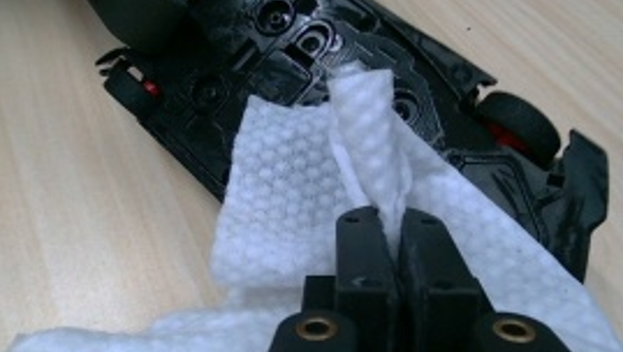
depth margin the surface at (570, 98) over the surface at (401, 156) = 3.3 inches
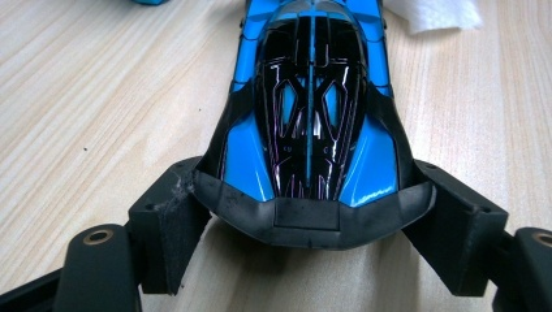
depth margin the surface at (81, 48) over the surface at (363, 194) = 3.7 inches
